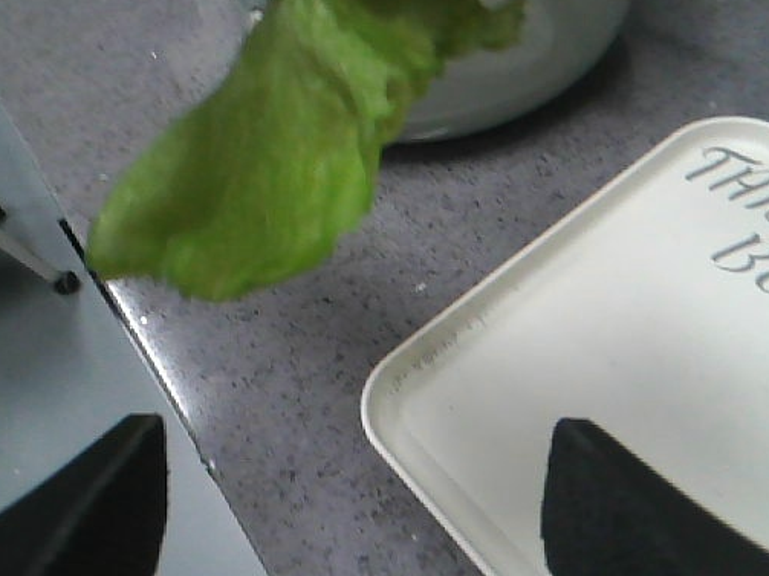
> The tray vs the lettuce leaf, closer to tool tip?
The lettuce leaf.
